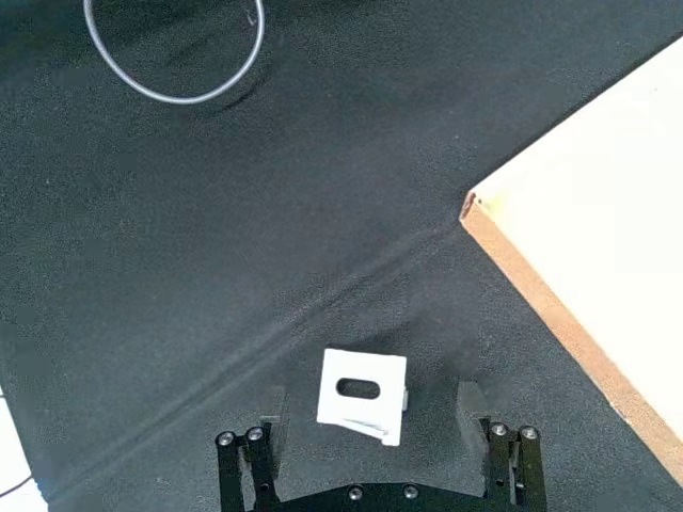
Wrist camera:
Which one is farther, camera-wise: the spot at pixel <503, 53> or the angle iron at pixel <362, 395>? the spot at pixel <503, 53>
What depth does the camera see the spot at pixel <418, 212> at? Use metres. about 0.228 m
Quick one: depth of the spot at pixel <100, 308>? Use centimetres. about 23.6 cm
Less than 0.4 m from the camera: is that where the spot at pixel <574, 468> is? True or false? true
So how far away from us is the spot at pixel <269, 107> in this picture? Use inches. about 9.9 in
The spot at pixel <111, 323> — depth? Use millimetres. about 233 mm
